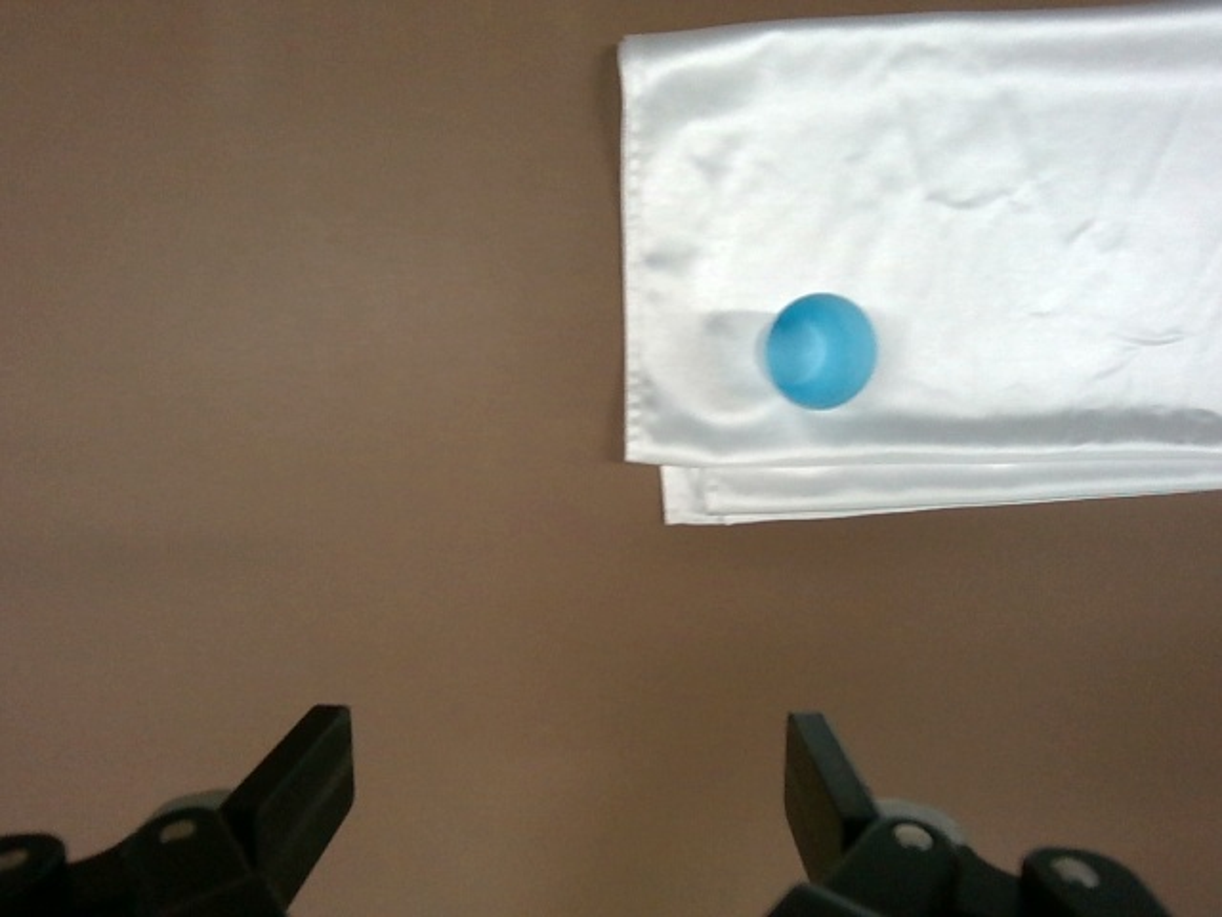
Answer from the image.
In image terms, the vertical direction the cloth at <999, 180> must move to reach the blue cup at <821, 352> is down.
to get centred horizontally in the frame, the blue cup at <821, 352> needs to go left.
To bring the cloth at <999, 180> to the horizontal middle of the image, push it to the left.
